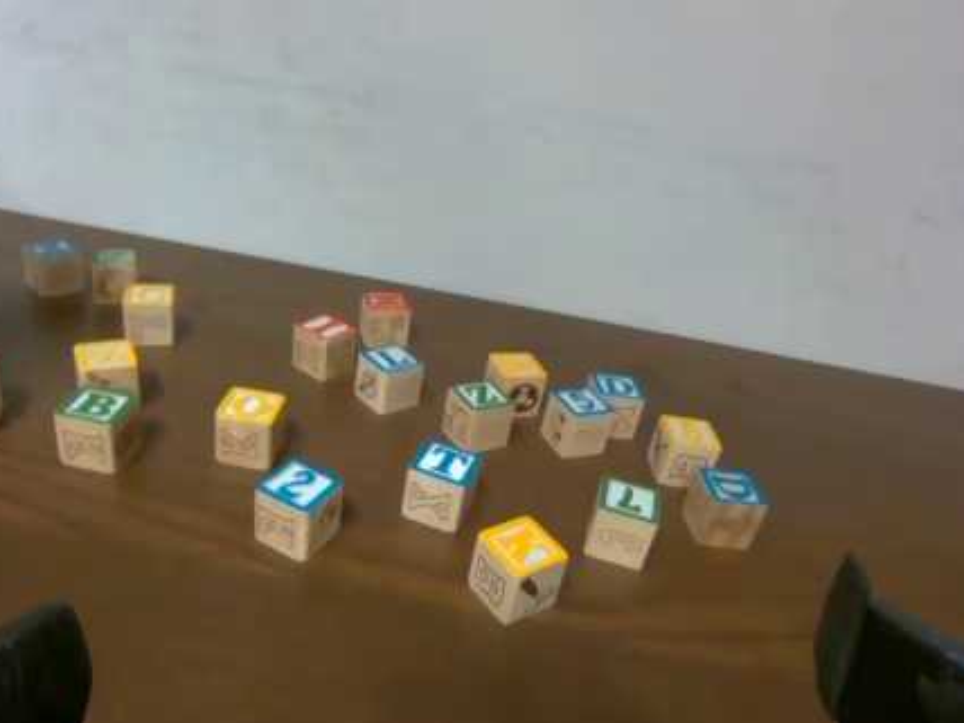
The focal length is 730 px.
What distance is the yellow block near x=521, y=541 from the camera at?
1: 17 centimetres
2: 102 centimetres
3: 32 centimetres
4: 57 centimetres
3
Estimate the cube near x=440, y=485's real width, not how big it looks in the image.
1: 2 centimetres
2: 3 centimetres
2
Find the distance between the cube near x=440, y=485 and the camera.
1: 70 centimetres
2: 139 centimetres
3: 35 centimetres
3
